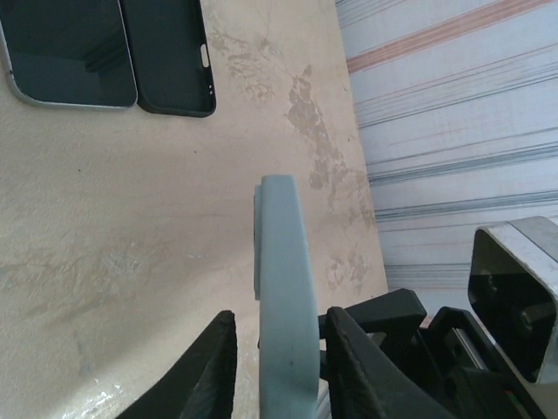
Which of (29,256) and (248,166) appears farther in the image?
(248,166)

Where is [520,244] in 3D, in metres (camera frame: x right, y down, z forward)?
(0.079, 0.012, 0.108)

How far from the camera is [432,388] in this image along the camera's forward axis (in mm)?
162

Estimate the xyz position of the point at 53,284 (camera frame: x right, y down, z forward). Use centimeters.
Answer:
(-11.8, 4.1, 17.9)

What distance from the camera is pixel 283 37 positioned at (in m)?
0.416

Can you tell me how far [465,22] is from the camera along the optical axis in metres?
0.543

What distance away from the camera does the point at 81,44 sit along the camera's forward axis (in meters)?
0.200

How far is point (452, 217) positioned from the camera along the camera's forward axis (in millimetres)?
613

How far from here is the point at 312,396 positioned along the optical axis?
71 millimetres

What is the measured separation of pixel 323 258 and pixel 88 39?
13.21 inches

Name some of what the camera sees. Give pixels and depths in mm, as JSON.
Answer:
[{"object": "black case", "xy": [170, 57], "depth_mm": 257}, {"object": "pale grey-blue phone case", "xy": [281, 245], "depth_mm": 92}]

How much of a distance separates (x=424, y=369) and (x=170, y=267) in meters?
0.170

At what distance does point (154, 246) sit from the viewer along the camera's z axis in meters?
0.232

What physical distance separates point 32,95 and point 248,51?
224 millimetres

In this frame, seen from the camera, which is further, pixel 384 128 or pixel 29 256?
pixel 384 128

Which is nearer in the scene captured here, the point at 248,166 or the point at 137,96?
the point at 137,96

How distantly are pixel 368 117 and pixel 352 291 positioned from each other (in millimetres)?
341

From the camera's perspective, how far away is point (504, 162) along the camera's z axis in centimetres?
55.5
